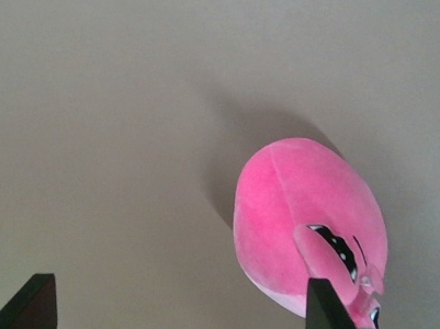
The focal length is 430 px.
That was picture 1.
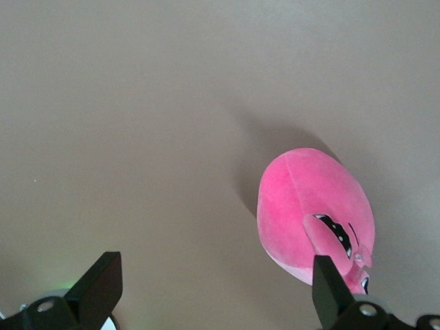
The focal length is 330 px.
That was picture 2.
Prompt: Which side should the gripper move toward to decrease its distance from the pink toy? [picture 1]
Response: Right

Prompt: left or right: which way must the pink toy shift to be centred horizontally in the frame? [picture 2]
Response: Left

